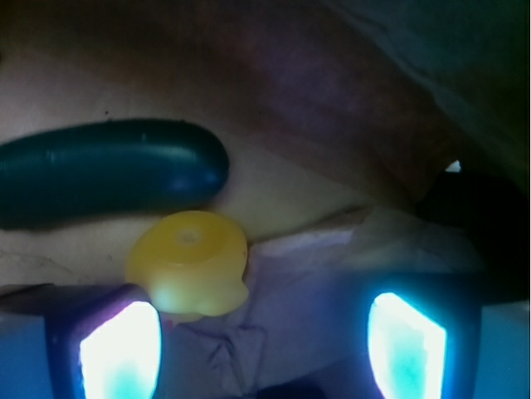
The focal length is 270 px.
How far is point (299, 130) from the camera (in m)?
0.089
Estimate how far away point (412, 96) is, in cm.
8.2
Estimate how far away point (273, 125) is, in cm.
8.9
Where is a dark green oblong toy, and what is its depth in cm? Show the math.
Location: (137, 165)
Endpoints: (106, 122), (116, 212)
Size in pixels = √((116 - 106)² + (212 - 122)²) = 91 px
Physical size ≈ 2.4 cm
Distance from the camera = focal length × physical size / size in pixels = 270 × 2.4 / 91 = 7.1 cm
